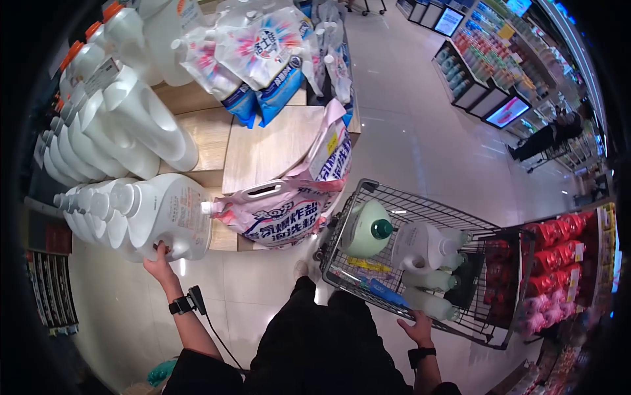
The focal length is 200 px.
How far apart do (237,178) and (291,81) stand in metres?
0.284

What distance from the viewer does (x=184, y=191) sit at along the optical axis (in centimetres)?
40.3

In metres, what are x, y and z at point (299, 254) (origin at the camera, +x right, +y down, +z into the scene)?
(-0.177, 0.328, 1.335)

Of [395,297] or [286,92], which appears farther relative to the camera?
[395,297]

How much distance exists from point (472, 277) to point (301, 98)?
973 mm

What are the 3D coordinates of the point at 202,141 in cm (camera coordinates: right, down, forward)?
(-32.7, -17.1, 44.7)

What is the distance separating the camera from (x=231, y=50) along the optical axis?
11.33 inches

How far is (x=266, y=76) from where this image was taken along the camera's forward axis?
37.6 centimetres

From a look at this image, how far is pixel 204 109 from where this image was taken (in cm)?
47.9

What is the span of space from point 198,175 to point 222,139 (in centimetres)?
14.9

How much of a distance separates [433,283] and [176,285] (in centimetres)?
85.1

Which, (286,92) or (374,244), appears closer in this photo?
(286,92)

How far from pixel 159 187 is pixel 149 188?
0.026 meters

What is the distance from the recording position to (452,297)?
725mm

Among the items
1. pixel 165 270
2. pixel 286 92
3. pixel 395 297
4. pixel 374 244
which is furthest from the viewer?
pixel 395 297

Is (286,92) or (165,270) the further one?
(286,92)

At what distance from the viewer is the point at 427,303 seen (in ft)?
2.238

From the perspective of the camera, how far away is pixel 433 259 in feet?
2.144

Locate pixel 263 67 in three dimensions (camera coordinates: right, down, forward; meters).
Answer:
(-0.141, -0.315, 0.368)

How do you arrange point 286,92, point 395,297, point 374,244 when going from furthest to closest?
1. point 395,297
2. point 374,244
3. point 286,92

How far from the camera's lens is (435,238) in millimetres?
676

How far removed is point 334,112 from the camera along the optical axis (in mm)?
501

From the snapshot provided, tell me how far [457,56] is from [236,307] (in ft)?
11.601
